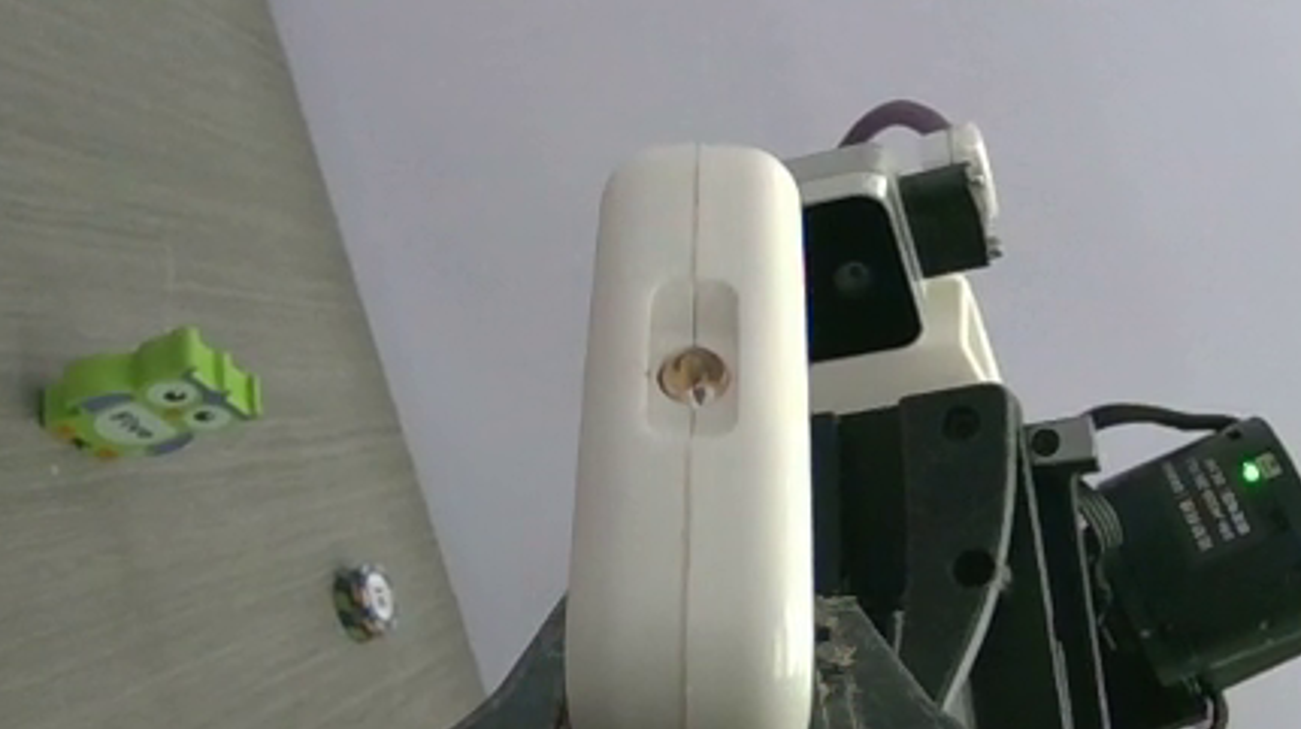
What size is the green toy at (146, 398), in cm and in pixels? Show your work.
Physical size: about 7.6 cm
Edge pixels: (49, 430), (239, 369)
Size in pixels = sqrt((239 - 49)^2 + (430 - 369)^2) = 200 px
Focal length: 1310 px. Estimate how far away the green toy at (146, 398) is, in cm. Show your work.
Depth = focal length * physical size / size in pixels = 1310 * 7.6 / 200 = 49.8 cm
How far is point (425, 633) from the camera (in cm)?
79.5
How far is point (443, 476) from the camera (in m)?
0.892
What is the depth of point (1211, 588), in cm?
32.2
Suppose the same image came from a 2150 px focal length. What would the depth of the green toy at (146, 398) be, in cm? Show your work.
Depth = focal length * physical size / size in pixels = 2150 * 7.6 / 200 = 81.7 cm
